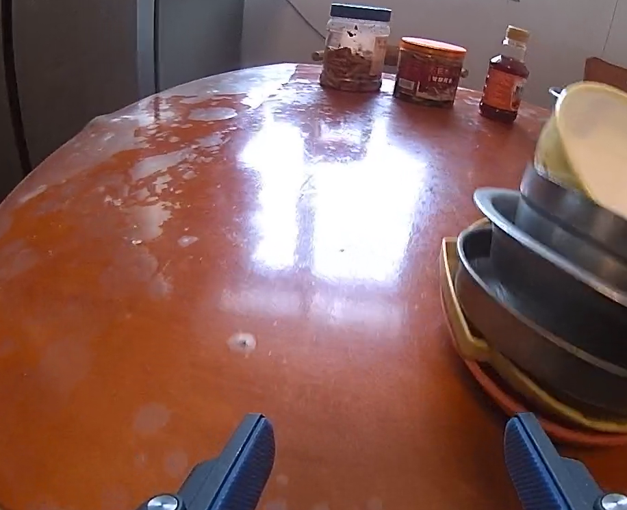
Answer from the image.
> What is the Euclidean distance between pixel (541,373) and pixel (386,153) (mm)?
316
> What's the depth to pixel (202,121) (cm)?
47.2
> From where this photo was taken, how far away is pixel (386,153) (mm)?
410
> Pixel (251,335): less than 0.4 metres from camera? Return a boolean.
True
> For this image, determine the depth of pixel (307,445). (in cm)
15.8
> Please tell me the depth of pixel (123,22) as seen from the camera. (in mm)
769
